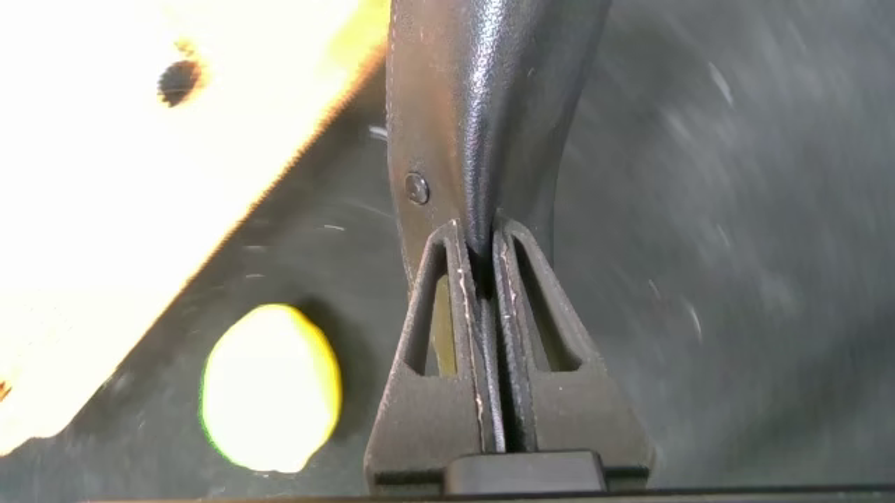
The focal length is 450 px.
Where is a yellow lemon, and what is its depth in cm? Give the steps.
Location: (270, 387)
Edge pixels: (215, 342), (326, 441)
Span in pixels = √((326 - 215)² + (441 - 342)²) = 149 px
Physical span ≈ 8.0 cm
Depth = focal length · physical span / span in pixels = 450 · 8.0 / 149 = 24.2 cm
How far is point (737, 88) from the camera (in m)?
0.232
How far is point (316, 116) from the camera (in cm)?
25.8
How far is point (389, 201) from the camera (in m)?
0.262
